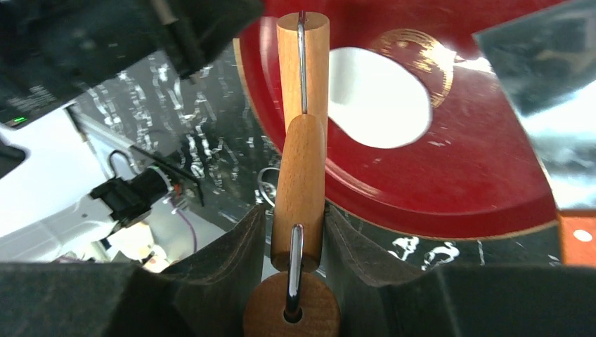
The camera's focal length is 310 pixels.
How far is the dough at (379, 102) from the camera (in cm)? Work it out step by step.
Actual size ≈ 8.3 cm
Edge pixels: (379, 147), (381, 55)
Apparent size = √((381 − 379)² + (147 − 55)²) = 92 px
Distance from the camera = focal length × actual size / apparent size = 310 × 8.3 / 92 = 28.0 cm
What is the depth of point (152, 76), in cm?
43.7
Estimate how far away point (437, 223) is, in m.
0.291
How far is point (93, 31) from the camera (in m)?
0.179
